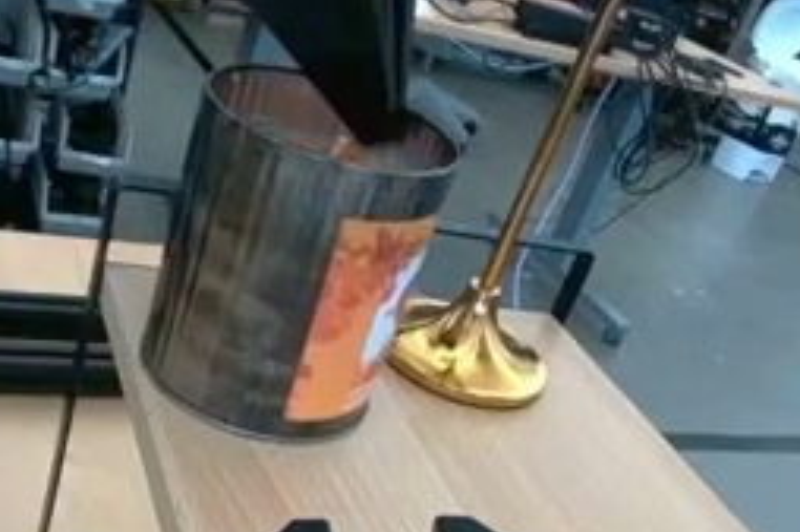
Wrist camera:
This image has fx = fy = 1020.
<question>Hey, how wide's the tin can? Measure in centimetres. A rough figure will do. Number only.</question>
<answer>7</answer>
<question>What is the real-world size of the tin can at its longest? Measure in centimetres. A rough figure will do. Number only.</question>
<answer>10</answer>
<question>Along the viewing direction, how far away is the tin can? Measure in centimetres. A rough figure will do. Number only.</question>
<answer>26</answer>
